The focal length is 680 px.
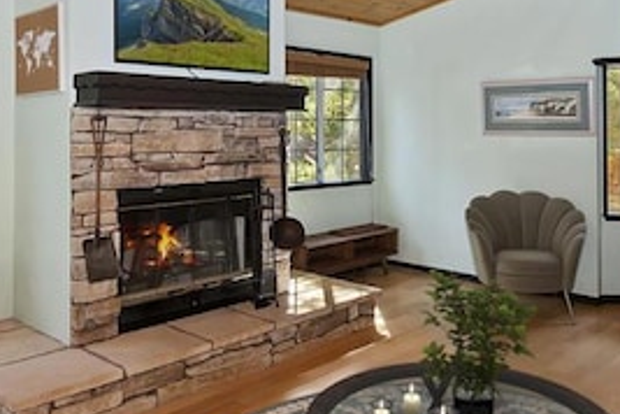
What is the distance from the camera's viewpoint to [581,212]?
17.8ft

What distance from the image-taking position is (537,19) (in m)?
5.67

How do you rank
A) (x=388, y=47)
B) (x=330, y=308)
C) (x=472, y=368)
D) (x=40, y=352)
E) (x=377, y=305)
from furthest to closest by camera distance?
1. (x=388, y=47)
2. (x=377, y=305)
3. (x=330, y=308)
4. (x=40, y=352)
5. (x=472, y=368)

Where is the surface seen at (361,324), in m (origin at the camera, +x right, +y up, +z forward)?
(0.38, -0.81, 4.97)

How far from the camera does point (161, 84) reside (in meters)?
4.00

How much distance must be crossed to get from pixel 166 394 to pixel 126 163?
1.30 metres

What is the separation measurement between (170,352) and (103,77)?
1.54 m

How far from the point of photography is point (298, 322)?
451 centimetres

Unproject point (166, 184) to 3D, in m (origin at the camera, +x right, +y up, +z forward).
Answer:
(-0.87, 0.15, 4.27)

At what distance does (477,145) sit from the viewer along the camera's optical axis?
6212 millimetres

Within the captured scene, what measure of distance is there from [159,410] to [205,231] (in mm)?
1255

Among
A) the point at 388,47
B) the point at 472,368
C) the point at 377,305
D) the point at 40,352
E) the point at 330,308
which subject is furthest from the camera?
the point at 388,47

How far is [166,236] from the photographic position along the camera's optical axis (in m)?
4.43

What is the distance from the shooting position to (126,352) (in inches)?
155

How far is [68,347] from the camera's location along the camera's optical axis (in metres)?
4.01

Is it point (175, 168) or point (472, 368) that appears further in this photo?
point (175, 168)

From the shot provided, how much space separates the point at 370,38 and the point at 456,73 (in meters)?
1.01

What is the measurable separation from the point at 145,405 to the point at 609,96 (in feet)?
13.7

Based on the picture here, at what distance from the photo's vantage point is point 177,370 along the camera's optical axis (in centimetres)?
391

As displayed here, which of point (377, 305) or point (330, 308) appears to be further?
point (377, 305)

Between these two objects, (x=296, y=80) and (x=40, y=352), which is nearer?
(x=40, y=352)

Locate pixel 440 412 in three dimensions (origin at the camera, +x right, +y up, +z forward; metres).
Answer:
(0.49, -0.74, 2.59)

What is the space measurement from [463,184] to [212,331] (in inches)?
122
